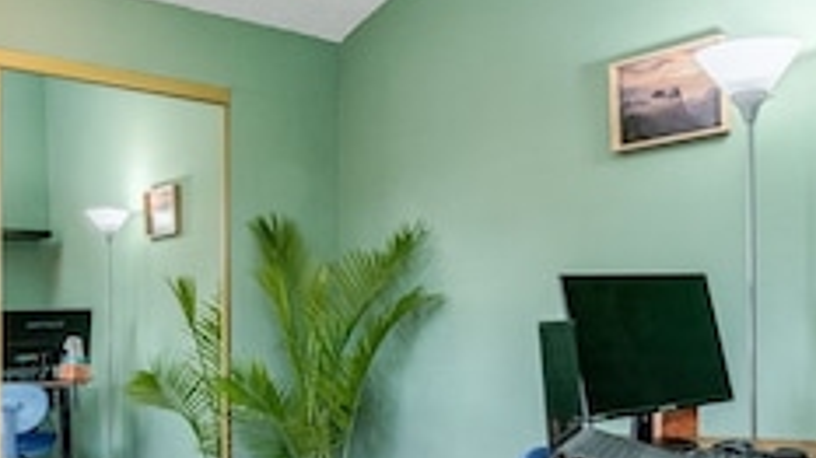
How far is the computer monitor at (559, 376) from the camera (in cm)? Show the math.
Edges: (550, 319), (561, 446)
Actual size ~ 28.7 cm
Size in pixels = sqrt((561 - 550)**2 + (446 - 319)**2) = 127 px
Focal length ~ 910 px
Distance = focal length * actual size / size in pixels = 910 * 28.7 / 127 = 205.6 cm
